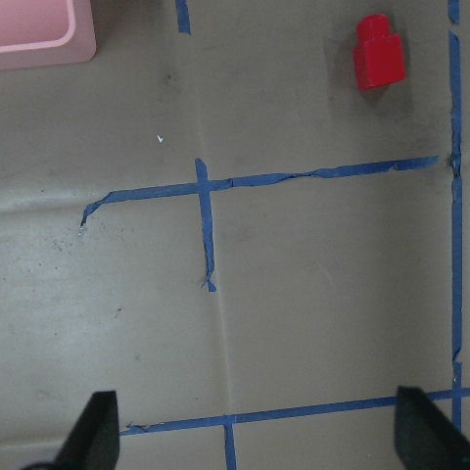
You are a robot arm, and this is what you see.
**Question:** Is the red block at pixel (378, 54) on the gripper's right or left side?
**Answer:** right

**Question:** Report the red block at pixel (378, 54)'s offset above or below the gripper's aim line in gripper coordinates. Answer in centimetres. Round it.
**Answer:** It's 18 centimetres up in the gripper's frame.

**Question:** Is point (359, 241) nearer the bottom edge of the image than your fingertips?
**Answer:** No.

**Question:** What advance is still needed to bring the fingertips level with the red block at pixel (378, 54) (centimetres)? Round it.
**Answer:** 23 centimetres along the approach axis.

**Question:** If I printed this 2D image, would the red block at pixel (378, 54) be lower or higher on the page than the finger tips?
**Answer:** The red block at pixel (378, 54) is higher in the 2D image.

